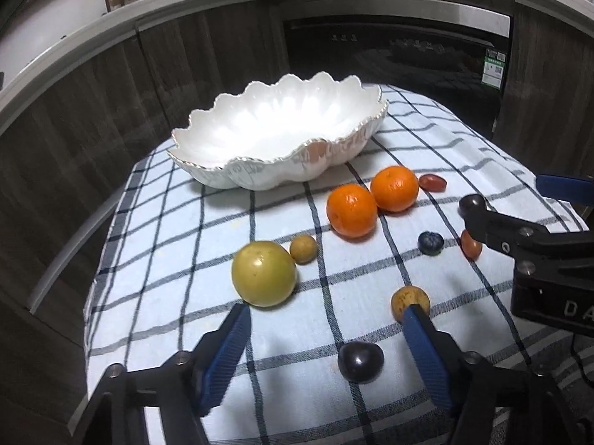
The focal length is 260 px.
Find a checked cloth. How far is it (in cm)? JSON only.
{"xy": [291, 429], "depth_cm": 12.5}
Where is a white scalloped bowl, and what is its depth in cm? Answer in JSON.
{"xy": [266, 137], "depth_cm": 35.8}
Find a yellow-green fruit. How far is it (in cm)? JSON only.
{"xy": [263, 268], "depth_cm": 16.4}
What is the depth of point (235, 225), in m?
0.250
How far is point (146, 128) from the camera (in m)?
0.434
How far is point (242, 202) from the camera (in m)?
0.272
